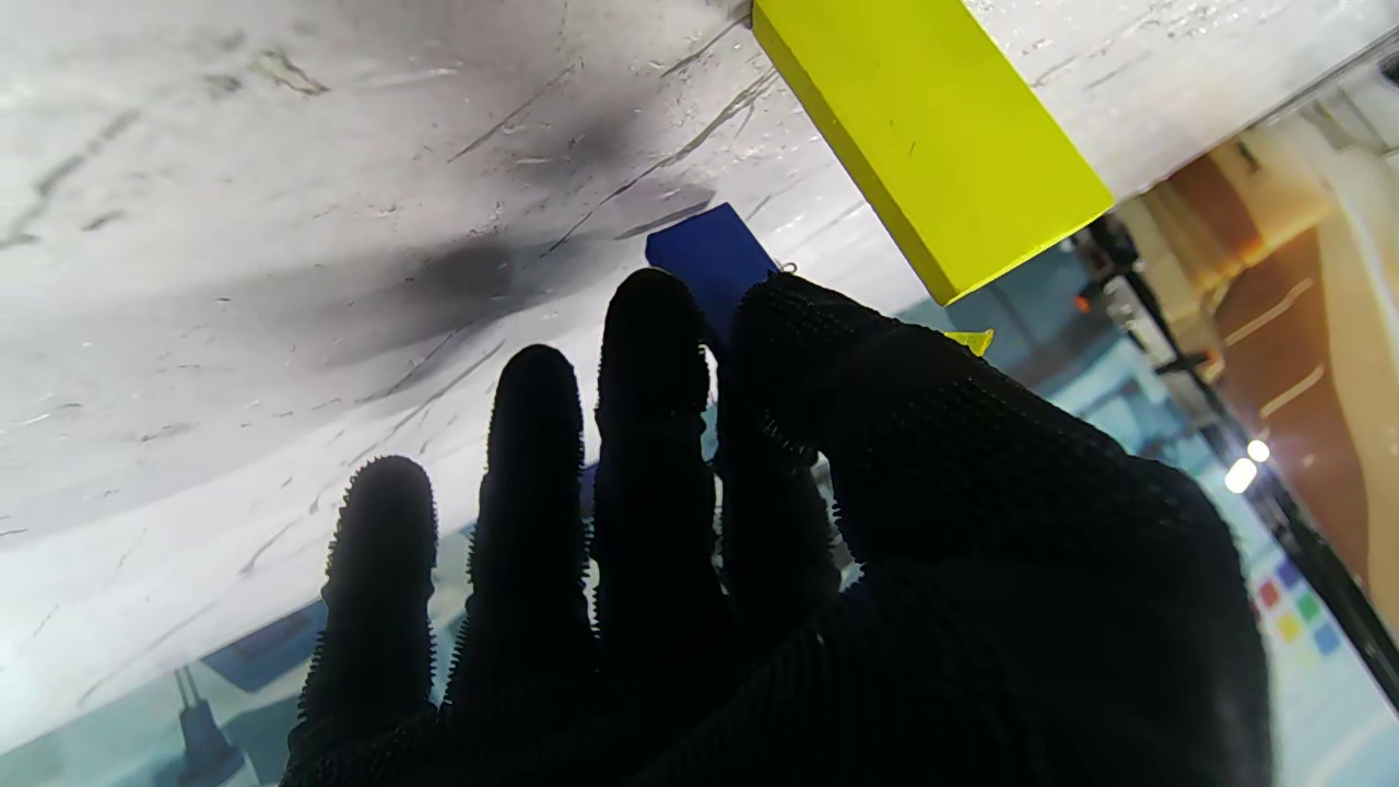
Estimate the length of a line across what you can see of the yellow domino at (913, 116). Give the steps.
Actual size ≈ 2.1 cm
Edge pixels: (844, 164), (1002, 57)
Apparent size = √((1002 − 844)² + (164 − 57)²) = 191 px
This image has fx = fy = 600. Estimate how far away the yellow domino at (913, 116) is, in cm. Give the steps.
Distance from the camera = focal length × actual size / apparent size = 600 × 2.1 / 191 = 6.6 cm
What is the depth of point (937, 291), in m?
0.07
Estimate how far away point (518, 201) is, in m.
0.08
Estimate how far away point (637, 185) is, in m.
0.10
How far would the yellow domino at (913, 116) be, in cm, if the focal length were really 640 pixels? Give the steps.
Distance from the camera = focal length × actual size / apparent size = 640 × 2.1 / 191 = 7.0 cm
